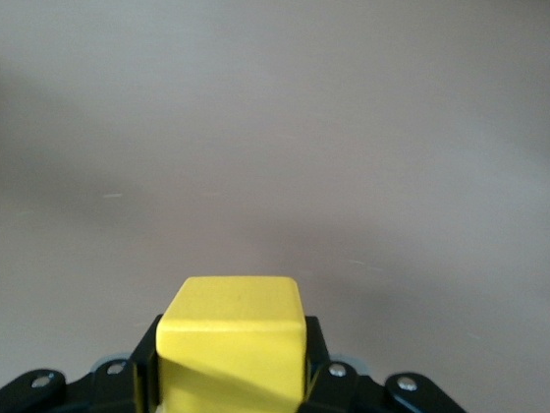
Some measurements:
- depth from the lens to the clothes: not in view
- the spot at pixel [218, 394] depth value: 130 millimetres
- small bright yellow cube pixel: [233, 349]
